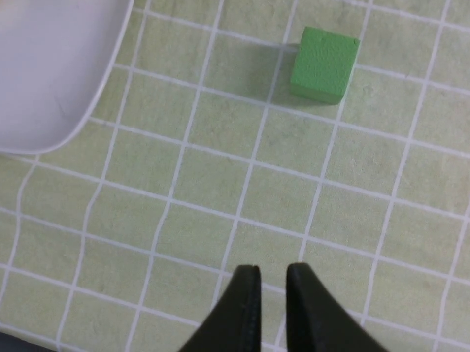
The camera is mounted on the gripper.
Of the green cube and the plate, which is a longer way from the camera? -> the plate
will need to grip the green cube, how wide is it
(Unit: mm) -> 34 mm
